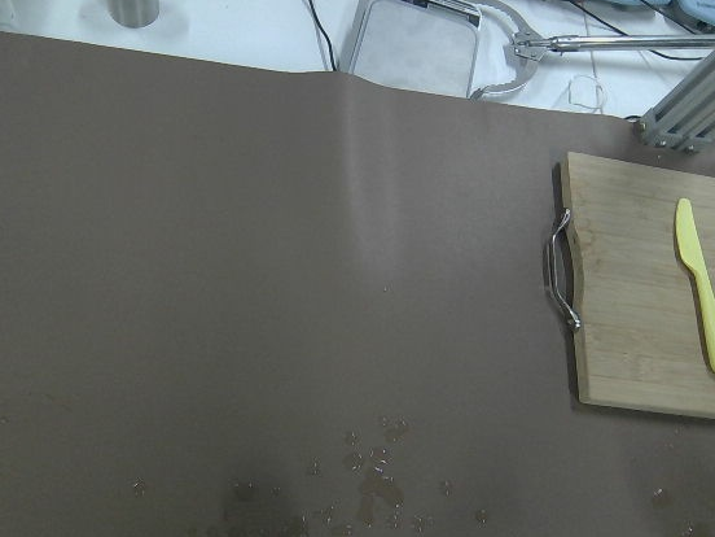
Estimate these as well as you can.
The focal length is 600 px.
- measured depth of pixel (508, 293): 531 mm.
- pixel (659, 479) depth value: 492 mm.
- pixel (556, 428)/pixel (671, 108) farther from lens: Pixel (671, 108).
- pixel (201, 383)/pixel (635, 127) closer to camera: Pixel (201, 383).
- Euclidean pixel (556, 428)–pixel (659, 479): 94 mm.
- estimated depth of pixel (340, 57): 723 mm.
